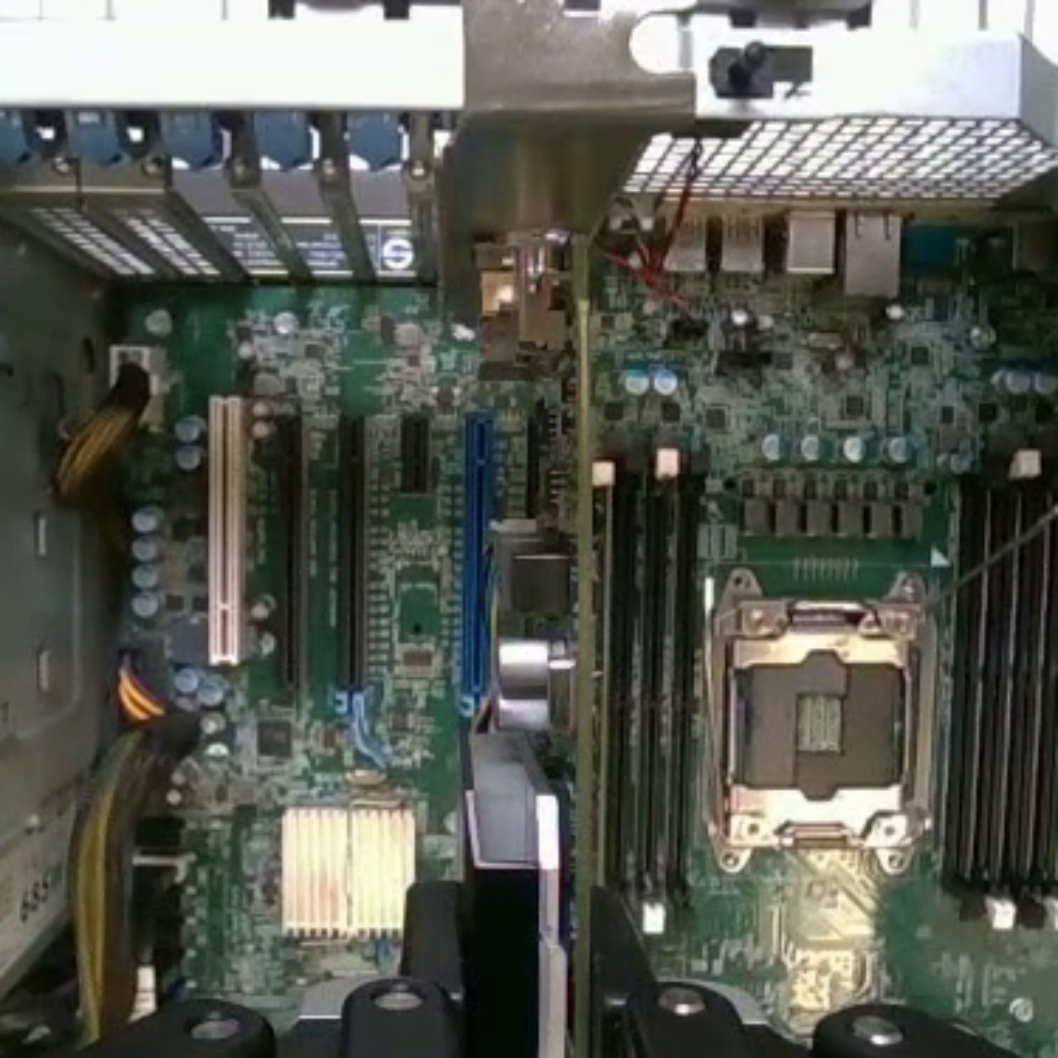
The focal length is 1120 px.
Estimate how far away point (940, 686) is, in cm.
37.1
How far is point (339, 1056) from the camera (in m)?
0.102
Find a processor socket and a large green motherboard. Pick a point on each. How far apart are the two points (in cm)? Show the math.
Processor socket: pixel (819, 684), depth ~ 36.8 cm
Large green motherboard: pixel (825, 416), depth ~ 36.3 cm
Difference in the image plane ~ 8.8 cm
Depth difference = 36.8 - 36.3 = 0.5 cm
Total distance = sqrt(difference in the image plane**2 + depth difference**2) = sqrt(8.8**2 + 0.5**2) = 8.8 cm
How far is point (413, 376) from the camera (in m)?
0.363
